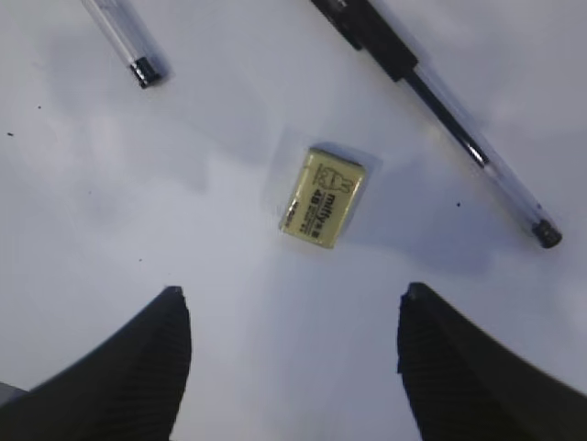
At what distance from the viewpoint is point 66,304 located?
0.649 ft

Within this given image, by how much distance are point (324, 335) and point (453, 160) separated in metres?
0.089

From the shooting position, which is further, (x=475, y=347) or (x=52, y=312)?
(x=52, y=312)

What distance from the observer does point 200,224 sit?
0.596 ft

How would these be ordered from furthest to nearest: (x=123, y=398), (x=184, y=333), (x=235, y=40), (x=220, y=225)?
(x=220, y=225) → (x=235, y=40) → (x=184, y=333) → (x=123, y=398)

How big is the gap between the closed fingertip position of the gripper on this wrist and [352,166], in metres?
0.058

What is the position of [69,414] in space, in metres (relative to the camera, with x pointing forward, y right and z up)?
(0.065, -0.033, -0.031)

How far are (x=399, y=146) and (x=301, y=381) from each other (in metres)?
0.111

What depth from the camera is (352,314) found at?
0.188 meters

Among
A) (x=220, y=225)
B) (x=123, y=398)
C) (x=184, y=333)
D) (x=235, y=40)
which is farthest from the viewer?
(x=220, y=225)

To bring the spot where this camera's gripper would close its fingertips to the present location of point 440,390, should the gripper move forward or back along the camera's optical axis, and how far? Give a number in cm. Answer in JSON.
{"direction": "back", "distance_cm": 3.0}

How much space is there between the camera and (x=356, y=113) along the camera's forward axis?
164 mm

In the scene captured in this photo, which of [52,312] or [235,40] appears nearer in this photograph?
[235,40]

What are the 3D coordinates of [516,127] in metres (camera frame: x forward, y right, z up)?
(0.160, 0.078, 0.027)

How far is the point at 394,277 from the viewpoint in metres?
0.182

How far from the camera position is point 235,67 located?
0.535ft

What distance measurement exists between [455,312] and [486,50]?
98 millimetres

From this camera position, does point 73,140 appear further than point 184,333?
Yes

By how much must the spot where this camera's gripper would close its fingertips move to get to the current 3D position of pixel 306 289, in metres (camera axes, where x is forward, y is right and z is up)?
(0.065, 0.006, -0.011)

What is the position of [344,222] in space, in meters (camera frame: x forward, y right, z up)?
(0.177, 0.019, -0.008)

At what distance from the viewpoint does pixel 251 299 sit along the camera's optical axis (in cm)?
19.0

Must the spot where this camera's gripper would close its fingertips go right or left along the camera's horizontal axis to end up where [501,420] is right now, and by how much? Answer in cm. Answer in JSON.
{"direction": "right", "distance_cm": 3.1}

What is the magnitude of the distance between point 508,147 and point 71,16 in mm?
164

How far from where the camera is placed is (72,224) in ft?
0.612

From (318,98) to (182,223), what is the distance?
73mm

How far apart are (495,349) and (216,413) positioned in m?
0.160

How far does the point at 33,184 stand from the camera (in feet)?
0.601
